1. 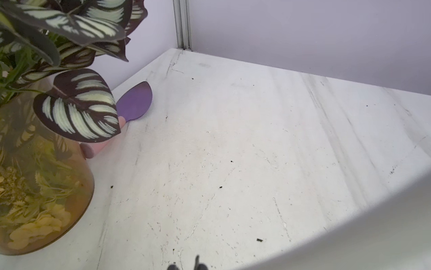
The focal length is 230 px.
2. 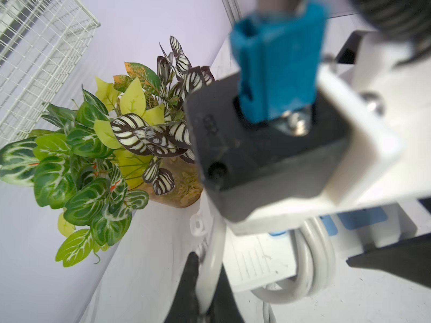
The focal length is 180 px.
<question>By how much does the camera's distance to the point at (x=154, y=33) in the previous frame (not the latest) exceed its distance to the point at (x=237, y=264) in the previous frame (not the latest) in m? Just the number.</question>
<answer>0.349</answer>
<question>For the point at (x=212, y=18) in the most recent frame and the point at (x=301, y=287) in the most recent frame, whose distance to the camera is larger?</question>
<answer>point at (x=212, y=18) in the most recent frame</answer>
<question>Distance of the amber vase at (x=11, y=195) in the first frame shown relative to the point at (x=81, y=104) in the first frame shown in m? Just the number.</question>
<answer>0.114</answer>
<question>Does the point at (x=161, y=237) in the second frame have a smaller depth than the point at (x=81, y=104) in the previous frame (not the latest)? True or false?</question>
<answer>false</answer>
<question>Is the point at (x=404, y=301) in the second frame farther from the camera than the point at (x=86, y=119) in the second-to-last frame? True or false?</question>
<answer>true</answer>
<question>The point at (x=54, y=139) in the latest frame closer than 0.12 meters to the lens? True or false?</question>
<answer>false</answer>
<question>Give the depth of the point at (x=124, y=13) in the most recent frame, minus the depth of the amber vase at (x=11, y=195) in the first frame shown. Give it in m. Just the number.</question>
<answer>0.184</answer>
